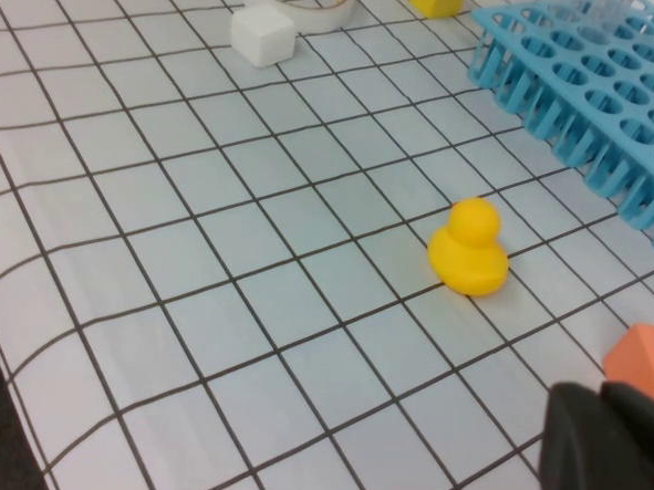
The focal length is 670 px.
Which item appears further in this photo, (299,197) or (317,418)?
(299,197)

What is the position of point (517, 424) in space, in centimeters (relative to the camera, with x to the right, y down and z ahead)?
(9.6, 9.1, 34.2)

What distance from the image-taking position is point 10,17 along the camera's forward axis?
459mm

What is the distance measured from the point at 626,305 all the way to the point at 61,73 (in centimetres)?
38.6

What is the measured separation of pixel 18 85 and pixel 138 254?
0.500 feet

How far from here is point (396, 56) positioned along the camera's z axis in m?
0.541

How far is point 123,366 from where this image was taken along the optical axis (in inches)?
12.26

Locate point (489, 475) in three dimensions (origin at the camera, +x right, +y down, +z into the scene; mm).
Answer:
(77, 109, 319)

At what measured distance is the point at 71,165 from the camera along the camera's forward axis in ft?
1.264

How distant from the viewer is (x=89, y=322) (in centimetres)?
32.3

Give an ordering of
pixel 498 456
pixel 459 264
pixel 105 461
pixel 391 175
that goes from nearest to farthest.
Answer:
pixel 105 461 < pixel 498 456 < pixel 459 264 < pixel 391 175

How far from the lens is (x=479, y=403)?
0.345 m

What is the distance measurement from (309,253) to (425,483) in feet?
0.460

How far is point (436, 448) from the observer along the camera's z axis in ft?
1.055

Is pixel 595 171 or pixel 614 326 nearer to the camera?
pixel 614 326

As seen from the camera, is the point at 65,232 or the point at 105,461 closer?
the point at 105,461

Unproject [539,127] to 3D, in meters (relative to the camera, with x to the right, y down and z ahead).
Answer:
(0.158, -0.087, 0.502)

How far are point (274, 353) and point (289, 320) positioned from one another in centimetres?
2.2

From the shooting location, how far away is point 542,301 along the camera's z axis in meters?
0.402

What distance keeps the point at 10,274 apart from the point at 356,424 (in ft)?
0.604

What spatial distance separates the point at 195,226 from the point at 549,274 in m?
0.218

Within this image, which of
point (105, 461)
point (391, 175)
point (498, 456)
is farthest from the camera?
point (391, 175)

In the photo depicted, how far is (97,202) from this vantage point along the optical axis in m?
0.372
